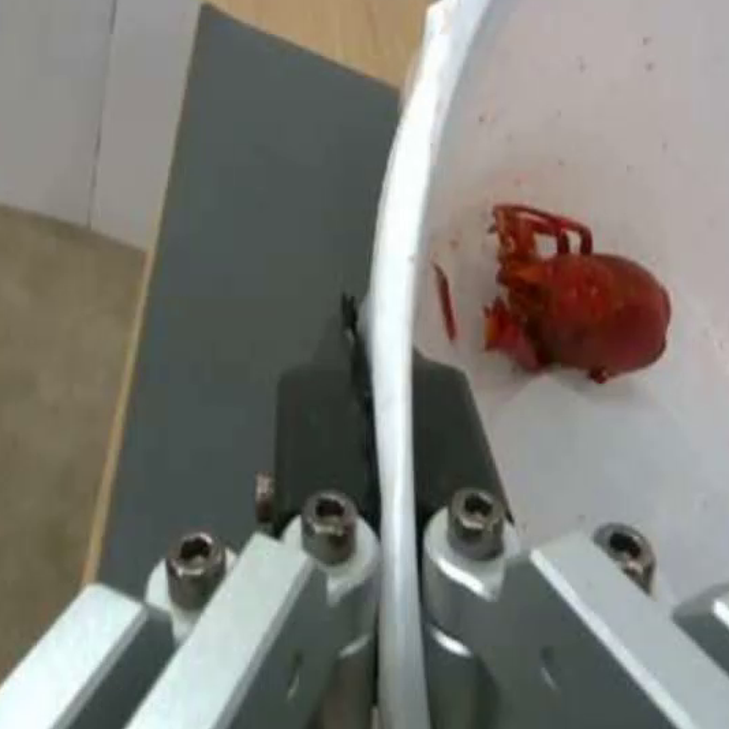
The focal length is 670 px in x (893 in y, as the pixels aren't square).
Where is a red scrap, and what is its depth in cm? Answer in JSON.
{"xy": [580, 303], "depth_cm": 19.1}
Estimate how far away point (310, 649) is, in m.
0.08
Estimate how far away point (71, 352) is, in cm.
131.4
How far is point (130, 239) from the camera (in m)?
1.53
